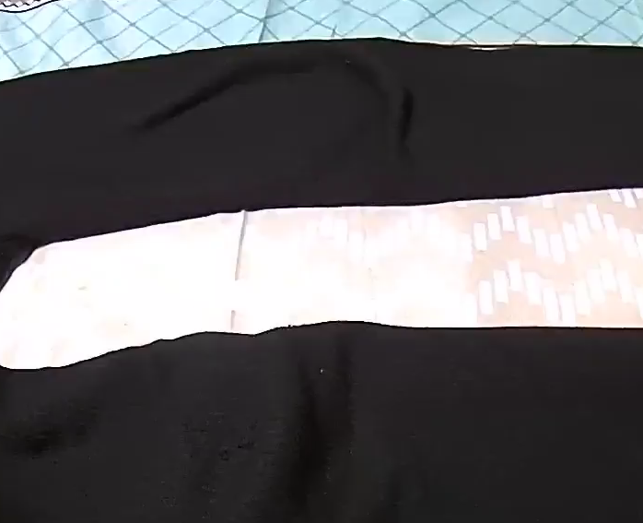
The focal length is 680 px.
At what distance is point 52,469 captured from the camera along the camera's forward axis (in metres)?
0.228

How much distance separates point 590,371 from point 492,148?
0.134 metres

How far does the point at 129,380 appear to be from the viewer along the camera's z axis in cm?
24.7

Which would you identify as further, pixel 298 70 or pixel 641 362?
pixel 298 70

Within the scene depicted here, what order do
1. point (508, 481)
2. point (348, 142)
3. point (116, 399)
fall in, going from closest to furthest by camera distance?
point (508, 481)
point (116, 399)
point (348, 142)

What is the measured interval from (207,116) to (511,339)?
204mm

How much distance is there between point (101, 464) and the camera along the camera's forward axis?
0.740 ft

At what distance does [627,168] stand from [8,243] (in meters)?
0.312

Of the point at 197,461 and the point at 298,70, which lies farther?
the point at 298,70

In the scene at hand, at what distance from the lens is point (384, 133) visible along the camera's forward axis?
0.340m

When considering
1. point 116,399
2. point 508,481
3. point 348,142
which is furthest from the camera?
point 348,142

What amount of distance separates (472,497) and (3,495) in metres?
0.166

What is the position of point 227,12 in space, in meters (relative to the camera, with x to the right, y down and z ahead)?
(-0.059, -0.163, 0.426)

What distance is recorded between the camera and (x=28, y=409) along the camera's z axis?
24.2 cm

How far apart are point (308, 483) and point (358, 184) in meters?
0.157

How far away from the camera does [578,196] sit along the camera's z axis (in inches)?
12.08

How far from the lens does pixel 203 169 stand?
1.117 ft

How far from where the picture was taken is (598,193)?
1.007ft

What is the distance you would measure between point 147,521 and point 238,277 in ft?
0.391

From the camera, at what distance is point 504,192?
1.025 feet

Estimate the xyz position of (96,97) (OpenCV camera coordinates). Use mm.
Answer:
(-131, -100, 386)

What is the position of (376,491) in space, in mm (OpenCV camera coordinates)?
(18, 72, 210)
